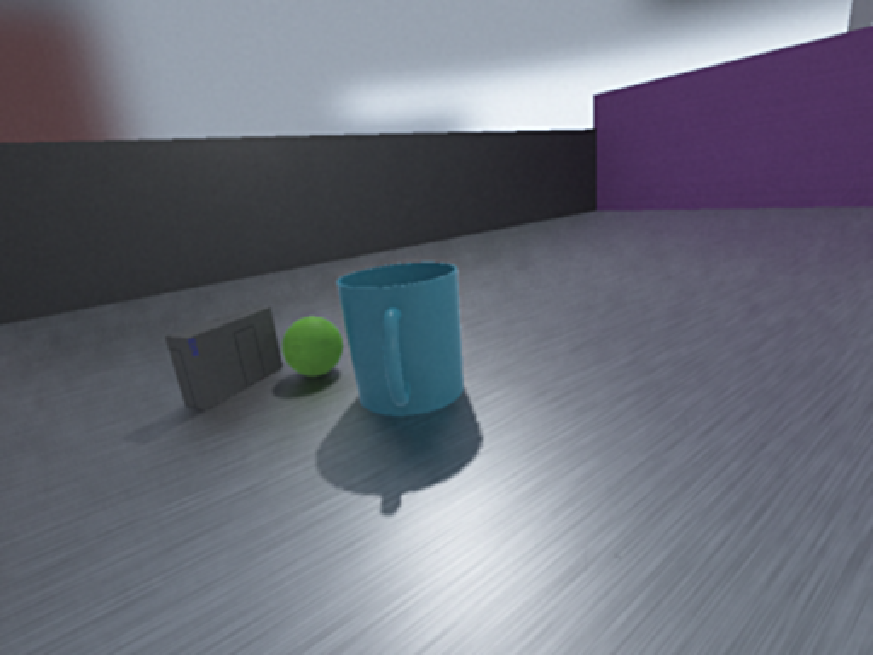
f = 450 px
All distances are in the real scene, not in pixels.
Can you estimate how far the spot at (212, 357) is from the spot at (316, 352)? 0.09 m
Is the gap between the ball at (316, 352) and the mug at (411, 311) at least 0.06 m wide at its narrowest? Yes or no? no
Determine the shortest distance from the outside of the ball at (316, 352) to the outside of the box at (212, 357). 0.02 m
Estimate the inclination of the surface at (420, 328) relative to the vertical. 2°
